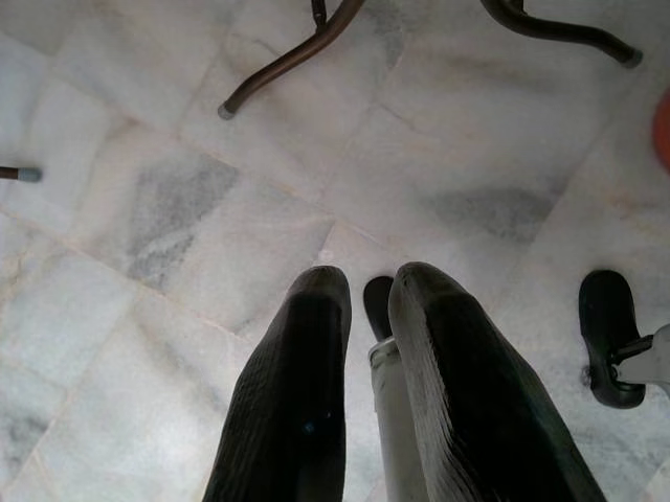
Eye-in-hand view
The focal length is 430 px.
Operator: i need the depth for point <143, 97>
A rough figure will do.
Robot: approx. 73 centimetres
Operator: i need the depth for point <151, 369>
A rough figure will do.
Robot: approx. 71 centimetres
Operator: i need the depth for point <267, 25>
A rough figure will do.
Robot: approx. 69 centimetres
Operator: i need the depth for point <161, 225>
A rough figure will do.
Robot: approx. 71 centimetres
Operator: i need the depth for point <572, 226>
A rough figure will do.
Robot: approx. 63 centimetres
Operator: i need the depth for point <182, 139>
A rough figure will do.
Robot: approx. 71 centimetres
